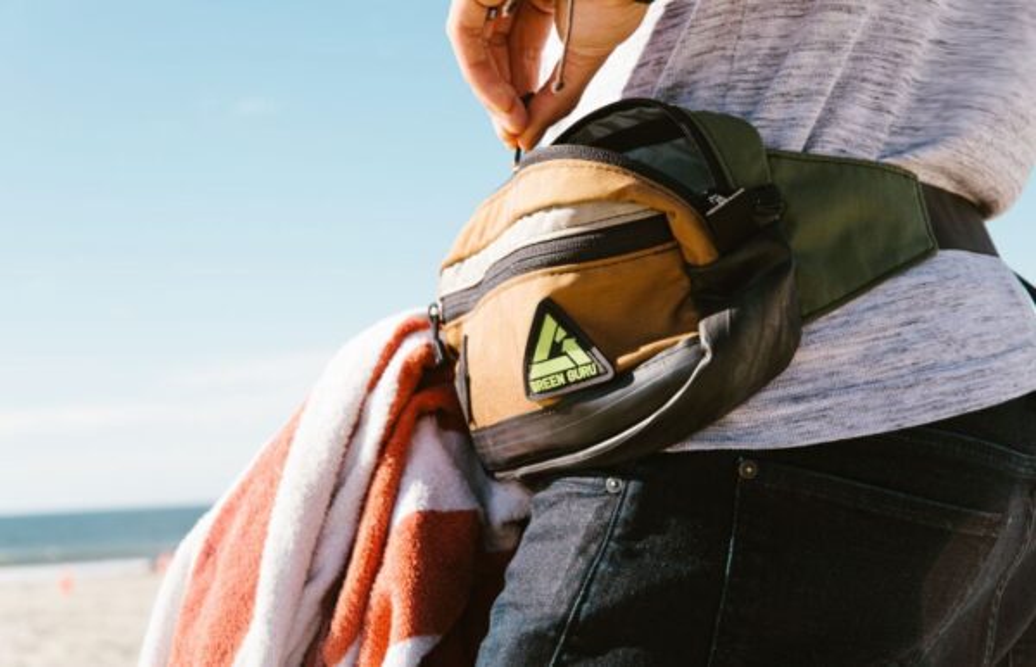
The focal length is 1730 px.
Does the triangular green logo fall at a range of less than 0.41 meters from the camera? Return a boolean. false
What's the depth of the front pocket of hip pack at pixel (579, 317) in this frame (meters)? The camera is 1.001 meters from the front pocket of hip pack at pixel (579, 317).
Give me the direct distance from the hip pack at pixel (651, 279) to the olive green waist strap at pixel (862, 223). In meters, please. Estimated: 0.136 meters.
camera to the olive green waist strap distance pls
In meters, please. 1.024 meters from the camera.
How far does the hip pack at pixel (651, 279) lie from the point of view of this shot (meters)? It's roughly 0.991 meters from the lens.
